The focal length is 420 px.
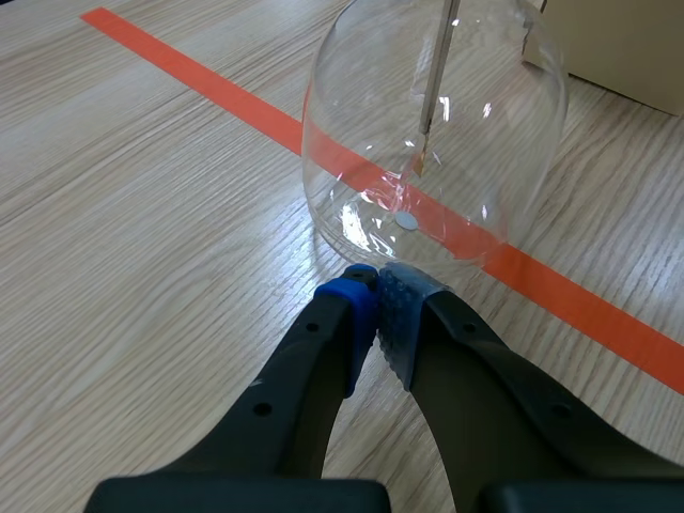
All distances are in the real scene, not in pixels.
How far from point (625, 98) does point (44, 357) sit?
1.067ft

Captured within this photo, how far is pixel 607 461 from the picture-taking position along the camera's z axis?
66 millimetres

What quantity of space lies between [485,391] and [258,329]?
10.0 centimetres

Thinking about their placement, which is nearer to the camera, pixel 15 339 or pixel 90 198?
pixel 15 339

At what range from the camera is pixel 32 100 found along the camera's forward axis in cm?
25.0

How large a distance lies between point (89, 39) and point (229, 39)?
0.321ft

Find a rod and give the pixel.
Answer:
(436, 75)

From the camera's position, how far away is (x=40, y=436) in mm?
147

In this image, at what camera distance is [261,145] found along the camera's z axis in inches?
8.89

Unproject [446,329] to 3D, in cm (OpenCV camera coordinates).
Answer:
(2.6, 1.6, 10.7)

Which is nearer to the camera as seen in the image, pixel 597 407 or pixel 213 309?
pixel 597 407

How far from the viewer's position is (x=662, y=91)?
0.767 ft

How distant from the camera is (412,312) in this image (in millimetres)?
125

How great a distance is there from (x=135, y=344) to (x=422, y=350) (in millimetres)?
114

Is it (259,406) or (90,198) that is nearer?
(259,406)

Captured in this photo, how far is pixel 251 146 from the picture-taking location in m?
0.225

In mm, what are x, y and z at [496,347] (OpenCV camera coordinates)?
(35, 19, 96)

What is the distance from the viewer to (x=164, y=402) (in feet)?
0.501
